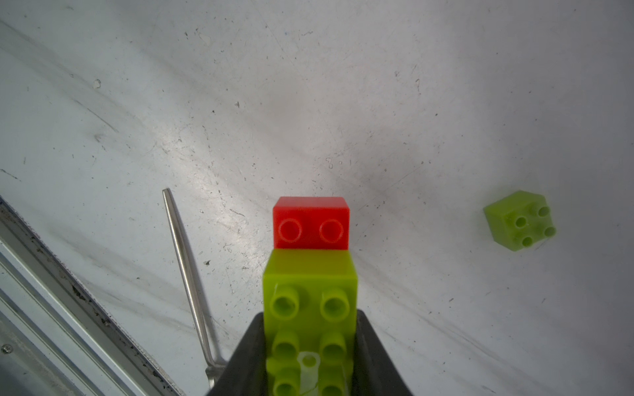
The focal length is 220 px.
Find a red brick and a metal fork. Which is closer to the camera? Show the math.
Red brick: at (311, 223), depth: about 9.3 cm
Metal fork: at (185, 267), depth: about 19.6 cm
Comparison: 9.3 < 19.6
Answer: red brick
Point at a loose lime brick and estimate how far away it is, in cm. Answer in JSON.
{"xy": [520, 219], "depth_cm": 16.5}
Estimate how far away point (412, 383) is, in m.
0.223
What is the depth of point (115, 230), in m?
0.197
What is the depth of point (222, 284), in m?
0.206
